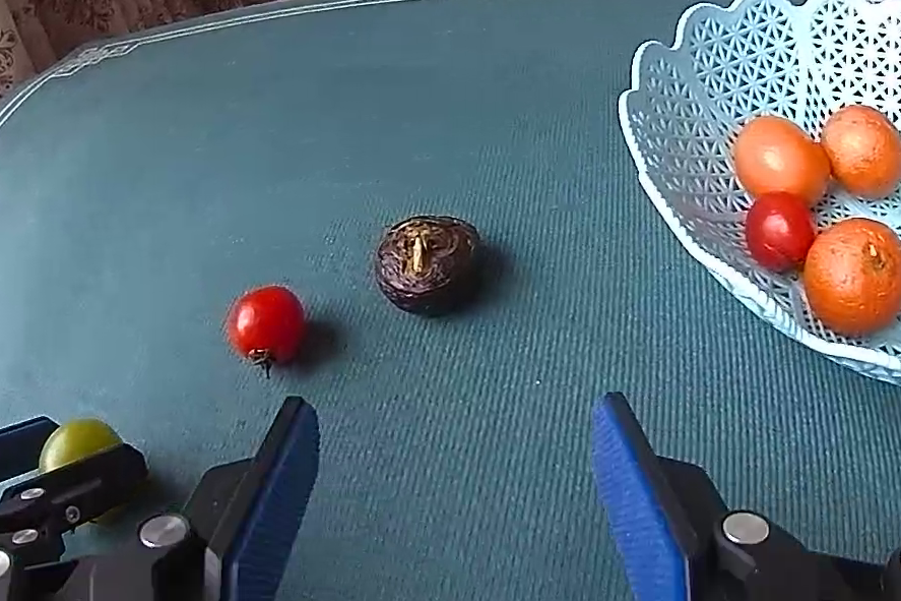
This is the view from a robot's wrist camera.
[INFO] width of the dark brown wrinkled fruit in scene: 1.5 in
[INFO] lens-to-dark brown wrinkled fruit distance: 8.6 in
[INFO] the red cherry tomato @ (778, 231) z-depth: 7.7 in
